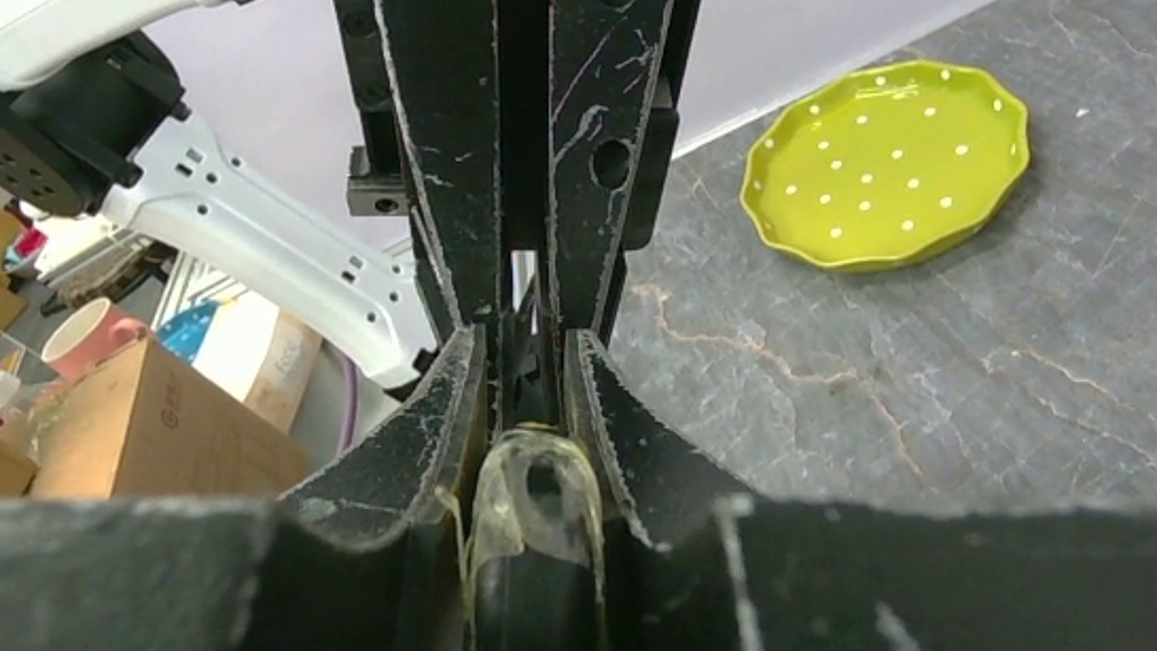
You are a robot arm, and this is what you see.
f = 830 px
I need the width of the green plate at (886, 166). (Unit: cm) Something like 19.2 centimetres.
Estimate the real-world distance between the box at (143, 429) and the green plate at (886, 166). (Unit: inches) Roughly 21.6 inches.
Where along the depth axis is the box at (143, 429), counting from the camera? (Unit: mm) Somewhere near 557 millimetres.
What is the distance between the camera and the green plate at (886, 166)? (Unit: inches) That's 23.4 inches.
